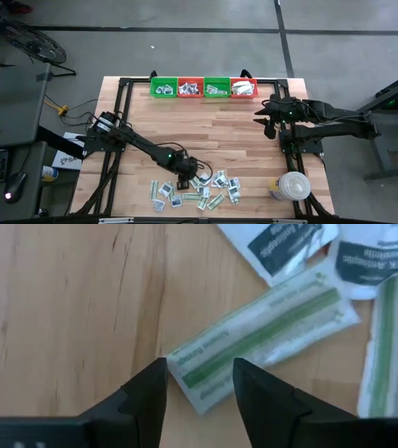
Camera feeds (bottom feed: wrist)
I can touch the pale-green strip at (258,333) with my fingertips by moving 0.03 m to the right, 0.02 m up and 0.01 m forward.
